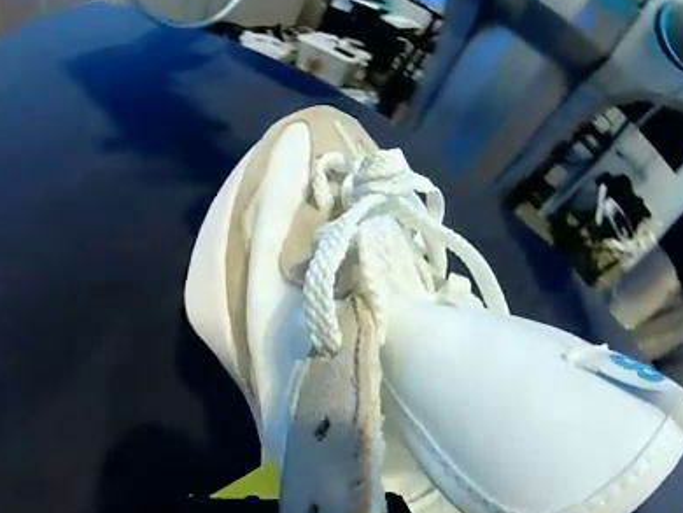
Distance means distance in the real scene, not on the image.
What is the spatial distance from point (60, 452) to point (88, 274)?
0.430ft

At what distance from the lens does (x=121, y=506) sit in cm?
14.7

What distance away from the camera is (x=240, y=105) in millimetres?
411

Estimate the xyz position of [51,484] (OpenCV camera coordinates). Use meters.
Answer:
(-0.169, 0.128, 0.136)

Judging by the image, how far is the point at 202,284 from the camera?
0.456ft

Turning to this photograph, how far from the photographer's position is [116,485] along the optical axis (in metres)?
0.153

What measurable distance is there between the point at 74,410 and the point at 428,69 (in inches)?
34.66

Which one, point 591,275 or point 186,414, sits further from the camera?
point 591,275

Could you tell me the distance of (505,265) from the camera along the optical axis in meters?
0.402

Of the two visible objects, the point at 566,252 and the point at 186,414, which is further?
the point at 566,252

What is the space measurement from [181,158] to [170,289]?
0.149 m

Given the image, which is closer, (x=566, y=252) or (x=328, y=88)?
(x=328, y=88)

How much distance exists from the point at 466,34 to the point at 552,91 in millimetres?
207

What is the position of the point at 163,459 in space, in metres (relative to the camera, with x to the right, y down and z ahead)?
(-0.103, 0.117, 0.175)

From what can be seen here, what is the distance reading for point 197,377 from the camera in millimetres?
213

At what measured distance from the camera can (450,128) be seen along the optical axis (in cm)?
75.2

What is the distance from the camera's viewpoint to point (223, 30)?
1957 millimetres

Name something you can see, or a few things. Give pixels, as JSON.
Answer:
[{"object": "tongue", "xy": [529, 433]}]
